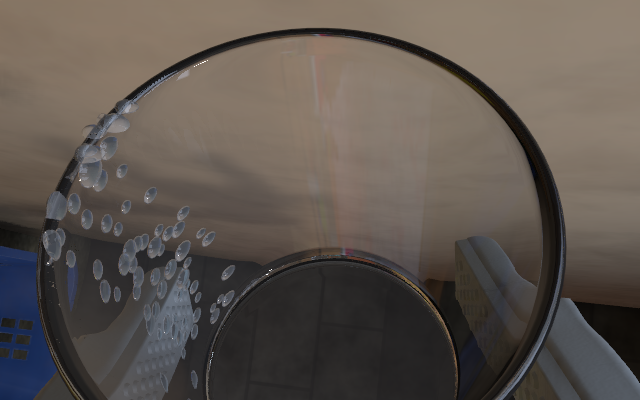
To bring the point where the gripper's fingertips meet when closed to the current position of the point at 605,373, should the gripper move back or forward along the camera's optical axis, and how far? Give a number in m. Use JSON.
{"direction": "back", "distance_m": 0.066}

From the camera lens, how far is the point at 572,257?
906mm

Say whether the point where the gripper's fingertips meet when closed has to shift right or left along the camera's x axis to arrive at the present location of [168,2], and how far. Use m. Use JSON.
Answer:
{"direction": "left", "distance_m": 0.066}

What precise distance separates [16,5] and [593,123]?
31.0 cm

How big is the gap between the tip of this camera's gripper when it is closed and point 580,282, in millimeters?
1220

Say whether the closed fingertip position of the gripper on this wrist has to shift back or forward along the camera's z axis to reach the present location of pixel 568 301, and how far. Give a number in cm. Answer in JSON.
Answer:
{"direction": "back", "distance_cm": 4.2}

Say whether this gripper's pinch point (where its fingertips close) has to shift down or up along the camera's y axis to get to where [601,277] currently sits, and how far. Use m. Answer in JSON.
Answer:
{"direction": "down", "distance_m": 0.120}

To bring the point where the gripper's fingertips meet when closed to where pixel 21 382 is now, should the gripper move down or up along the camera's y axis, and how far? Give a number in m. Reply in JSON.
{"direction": "down", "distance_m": 0.398}

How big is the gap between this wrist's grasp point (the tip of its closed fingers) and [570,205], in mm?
462

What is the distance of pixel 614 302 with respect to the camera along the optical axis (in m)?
1.687

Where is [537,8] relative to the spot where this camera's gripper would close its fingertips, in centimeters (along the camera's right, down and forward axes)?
(8.4, -9.6, 7.0)

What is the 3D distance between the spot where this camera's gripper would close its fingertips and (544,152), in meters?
0.297

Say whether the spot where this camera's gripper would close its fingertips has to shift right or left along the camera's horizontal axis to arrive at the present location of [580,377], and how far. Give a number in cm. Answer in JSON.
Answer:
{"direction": "right", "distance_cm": 4.2}

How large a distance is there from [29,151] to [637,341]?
1.747 m

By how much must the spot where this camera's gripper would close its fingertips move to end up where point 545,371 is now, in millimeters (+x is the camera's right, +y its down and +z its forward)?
(38, 7, -63)

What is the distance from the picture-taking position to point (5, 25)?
1.018 ft

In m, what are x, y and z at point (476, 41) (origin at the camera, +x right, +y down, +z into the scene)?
(0.069, -0.070, 0.269)

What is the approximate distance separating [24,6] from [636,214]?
1.739ft

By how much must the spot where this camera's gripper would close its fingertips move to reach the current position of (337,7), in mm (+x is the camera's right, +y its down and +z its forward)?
(7, -101, 87)

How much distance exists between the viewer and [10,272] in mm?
1410
